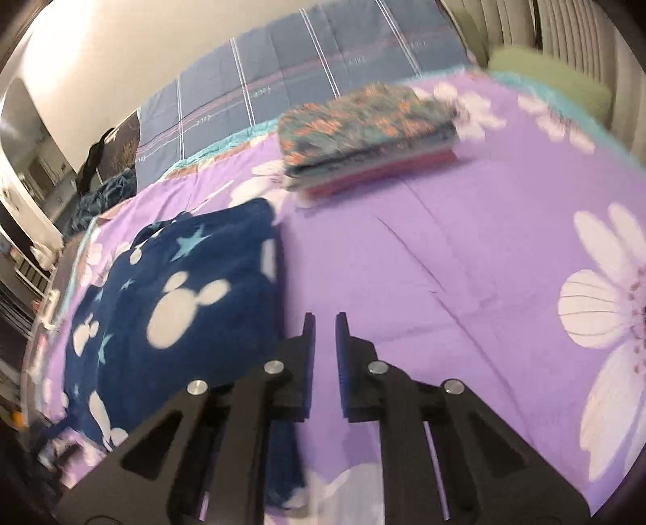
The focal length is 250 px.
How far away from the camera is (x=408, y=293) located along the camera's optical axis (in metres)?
0.17

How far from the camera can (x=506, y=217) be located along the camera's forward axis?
0.18 m

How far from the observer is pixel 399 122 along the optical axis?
0.26m

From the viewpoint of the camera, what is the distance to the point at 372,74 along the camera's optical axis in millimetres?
681

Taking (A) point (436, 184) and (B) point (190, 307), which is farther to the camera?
(A) point (436, 184)

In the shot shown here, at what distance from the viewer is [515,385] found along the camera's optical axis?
0.336 feet

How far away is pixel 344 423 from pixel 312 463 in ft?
0.12

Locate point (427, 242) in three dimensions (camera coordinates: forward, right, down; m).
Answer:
(0.196, 0.088, -0.014)

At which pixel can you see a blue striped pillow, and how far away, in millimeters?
[302, 73], 707 millimeters

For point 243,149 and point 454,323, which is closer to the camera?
point 454,323

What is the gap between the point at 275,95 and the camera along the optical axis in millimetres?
730

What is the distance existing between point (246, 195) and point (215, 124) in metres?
0.64

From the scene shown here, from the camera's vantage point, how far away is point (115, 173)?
93.8 centimetres

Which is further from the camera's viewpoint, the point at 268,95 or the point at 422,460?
the point at 268,95

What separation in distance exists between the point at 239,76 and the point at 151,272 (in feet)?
2.81

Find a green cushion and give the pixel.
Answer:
(545, 81)

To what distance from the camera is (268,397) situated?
0.217 feet

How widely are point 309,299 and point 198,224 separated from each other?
173 mm

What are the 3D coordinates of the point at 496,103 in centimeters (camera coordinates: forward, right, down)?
(35.1, 36.6, -32.4)
